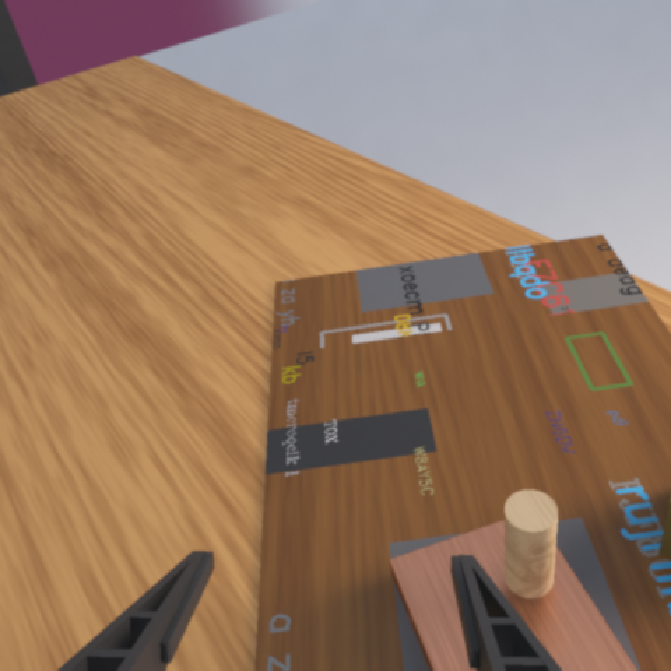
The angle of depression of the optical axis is 37°.
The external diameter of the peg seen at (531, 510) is 2.1 cm.
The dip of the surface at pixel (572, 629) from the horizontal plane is 0°.
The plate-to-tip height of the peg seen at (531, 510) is 4.6 cm.
